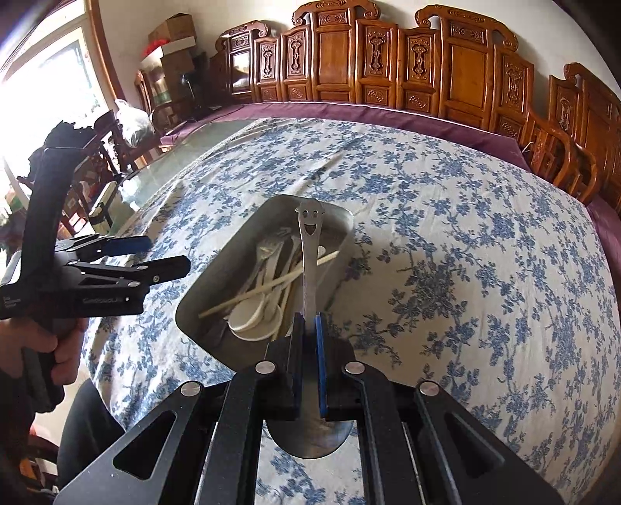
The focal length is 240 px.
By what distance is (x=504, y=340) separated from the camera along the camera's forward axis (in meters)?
0.19

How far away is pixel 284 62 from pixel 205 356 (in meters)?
1.56

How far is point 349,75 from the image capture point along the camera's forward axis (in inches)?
38.11

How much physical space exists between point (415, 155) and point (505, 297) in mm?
343

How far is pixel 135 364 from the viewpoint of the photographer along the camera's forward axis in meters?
0.23

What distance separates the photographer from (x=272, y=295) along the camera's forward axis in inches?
10.25

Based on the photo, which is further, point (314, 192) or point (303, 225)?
point (314, 192)

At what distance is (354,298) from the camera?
0.26 m

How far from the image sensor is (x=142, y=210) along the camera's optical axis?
1.479ft

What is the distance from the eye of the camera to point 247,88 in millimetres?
1297

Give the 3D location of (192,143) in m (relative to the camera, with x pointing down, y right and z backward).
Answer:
(-0.411, -0.404, -0.683)

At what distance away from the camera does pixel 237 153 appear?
0.54m

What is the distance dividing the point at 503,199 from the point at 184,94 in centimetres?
192.6

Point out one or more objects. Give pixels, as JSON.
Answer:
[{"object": "thin pale stick", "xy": [297, 272]}]

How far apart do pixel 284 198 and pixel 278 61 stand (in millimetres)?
1403

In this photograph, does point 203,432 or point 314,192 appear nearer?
point 203,432

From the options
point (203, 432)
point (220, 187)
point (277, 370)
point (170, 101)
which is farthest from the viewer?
point (170, 101)

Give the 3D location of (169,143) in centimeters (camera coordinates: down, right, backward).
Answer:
(-77.6, -90.9, -122.5)
